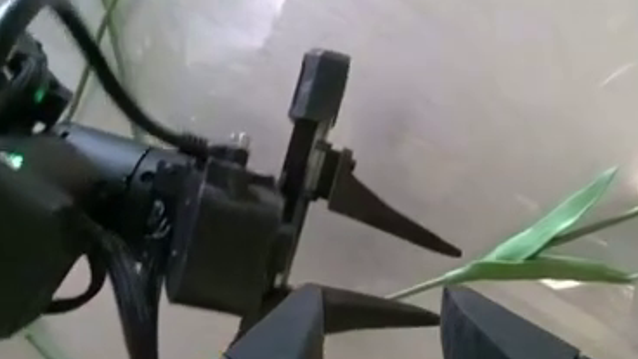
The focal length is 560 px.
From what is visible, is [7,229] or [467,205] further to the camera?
[467,205]

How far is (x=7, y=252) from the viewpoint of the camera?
185 millimetres

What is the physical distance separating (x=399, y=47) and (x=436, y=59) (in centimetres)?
2.4

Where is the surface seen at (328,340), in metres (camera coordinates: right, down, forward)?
(0.006, 0.105, 0.360)

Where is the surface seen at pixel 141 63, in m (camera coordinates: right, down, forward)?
(-0.122, -0.080, 0.396)

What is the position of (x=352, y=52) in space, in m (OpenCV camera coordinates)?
(0.022, -0.079, 0.356)

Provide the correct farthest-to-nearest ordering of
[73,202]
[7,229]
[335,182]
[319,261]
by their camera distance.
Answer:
[319,261] → [335,182] → [73,202] → [7,229]

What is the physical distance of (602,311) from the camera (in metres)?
0.314

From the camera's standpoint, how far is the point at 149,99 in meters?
0.394

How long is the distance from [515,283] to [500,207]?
4.7 centimetres

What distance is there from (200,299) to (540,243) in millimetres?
194

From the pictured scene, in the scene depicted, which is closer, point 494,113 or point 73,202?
point 73,202

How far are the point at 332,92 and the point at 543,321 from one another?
190mm

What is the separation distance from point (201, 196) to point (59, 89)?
0.128 meters

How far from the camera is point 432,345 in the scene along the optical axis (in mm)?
341

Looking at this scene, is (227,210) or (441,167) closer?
(227,210)

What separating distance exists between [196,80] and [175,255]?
204 mm

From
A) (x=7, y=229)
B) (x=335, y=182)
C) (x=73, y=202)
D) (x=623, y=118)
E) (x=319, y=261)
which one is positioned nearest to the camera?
(x=7, y=229)

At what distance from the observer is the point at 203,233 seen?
0.196m

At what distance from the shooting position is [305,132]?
0.254 metres

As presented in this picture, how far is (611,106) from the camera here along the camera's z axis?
314mm

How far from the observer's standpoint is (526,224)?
326 mm

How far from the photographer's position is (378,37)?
351 mm
